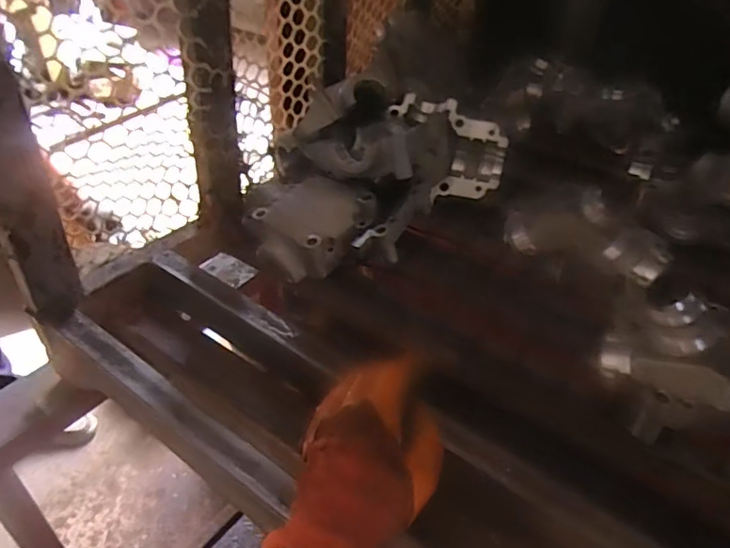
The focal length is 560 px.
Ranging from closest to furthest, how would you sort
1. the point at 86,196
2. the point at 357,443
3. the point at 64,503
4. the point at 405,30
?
the point at 357,443
the point at 86,196
the point at 405,30
the point at 64,503

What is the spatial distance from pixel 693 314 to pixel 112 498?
1.41 m

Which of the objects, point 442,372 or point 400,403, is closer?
point 400,403

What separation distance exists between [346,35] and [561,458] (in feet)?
1.83

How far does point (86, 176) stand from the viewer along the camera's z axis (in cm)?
52.3

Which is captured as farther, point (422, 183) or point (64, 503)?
point (64, 503)

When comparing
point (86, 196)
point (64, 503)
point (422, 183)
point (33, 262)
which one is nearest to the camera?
point (33, 262)

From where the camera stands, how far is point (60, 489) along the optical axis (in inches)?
54.38

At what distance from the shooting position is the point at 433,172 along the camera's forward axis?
0.63 meters

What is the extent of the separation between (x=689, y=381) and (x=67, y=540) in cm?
137.4

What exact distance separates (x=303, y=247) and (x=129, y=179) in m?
0.21

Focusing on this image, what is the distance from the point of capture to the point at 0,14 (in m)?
0.39

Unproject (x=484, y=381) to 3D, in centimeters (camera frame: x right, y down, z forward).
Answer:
(10.7, 9.7, 50.8)

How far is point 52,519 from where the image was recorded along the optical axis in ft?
4.33

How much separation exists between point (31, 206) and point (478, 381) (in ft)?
1.39

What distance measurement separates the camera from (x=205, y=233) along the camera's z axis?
643mm

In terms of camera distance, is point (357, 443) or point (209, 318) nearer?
point (357, 443)

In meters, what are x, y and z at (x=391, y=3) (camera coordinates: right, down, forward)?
(0.037, -0.378, 0.780)

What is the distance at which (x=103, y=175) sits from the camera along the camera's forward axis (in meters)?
0.55

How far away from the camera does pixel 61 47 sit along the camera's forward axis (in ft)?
1.50

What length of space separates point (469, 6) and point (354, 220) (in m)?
0.57

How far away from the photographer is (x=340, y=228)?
1.866ft

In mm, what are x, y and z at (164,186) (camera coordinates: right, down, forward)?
(-231, -100, 628)
